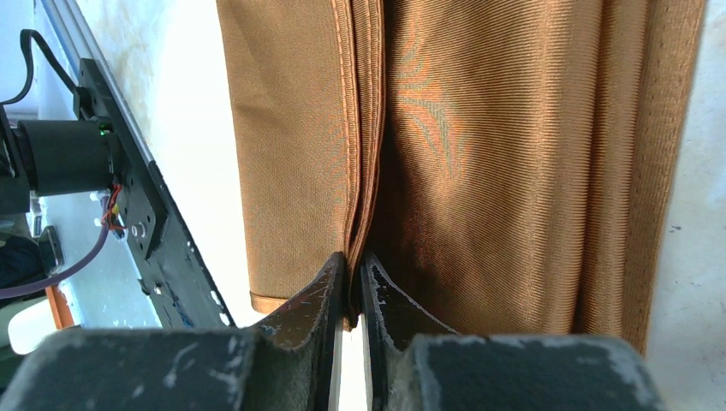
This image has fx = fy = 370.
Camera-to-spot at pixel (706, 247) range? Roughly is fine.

8 cm.

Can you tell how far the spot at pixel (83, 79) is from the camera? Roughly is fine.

36 cm.

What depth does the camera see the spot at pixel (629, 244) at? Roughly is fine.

9 cm.

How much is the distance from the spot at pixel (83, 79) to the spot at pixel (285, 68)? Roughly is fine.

32 cm.

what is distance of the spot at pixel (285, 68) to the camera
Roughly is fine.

16 cm.

